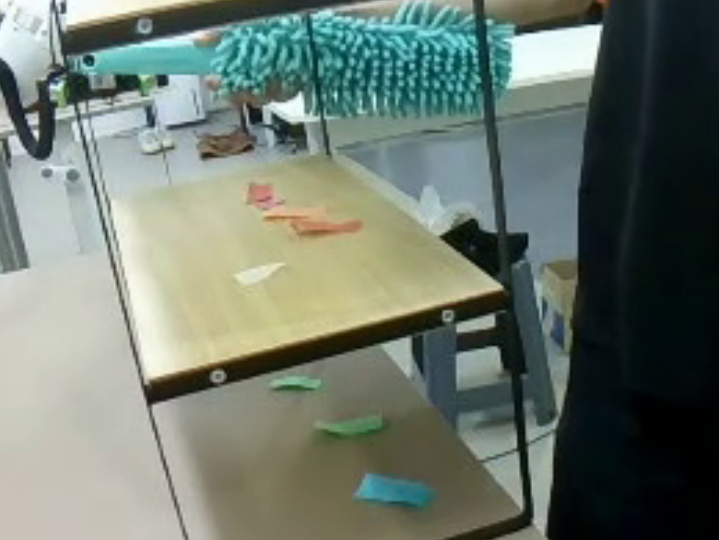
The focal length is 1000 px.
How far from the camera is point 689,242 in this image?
66.0cm

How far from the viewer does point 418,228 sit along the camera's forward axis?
0.66 meters

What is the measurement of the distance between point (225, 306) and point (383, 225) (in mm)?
144

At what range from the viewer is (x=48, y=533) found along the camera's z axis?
2.179ft

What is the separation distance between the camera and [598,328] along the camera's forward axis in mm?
794

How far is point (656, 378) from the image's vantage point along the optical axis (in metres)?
0.71

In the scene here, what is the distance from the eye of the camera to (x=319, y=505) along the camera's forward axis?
0.66 meters

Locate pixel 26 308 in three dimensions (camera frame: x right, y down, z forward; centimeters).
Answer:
(-38.3, 4.2, 109.7)

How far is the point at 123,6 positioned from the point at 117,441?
436 mm

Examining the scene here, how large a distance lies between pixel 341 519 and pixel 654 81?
1.176ft

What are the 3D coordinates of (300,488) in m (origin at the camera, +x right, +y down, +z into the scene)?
(-0.043, 0.152, 0.680)

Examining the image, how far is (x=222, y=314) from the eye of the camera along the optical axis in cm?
56.8

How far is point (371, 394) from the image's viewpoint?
31.43 inches

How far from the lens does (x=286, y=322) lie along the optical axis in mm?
543

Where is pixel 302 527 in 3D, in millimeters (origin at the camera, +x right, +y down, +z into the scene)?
(-39, 168, 638)

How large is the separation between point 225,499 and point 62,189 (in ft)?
9.56
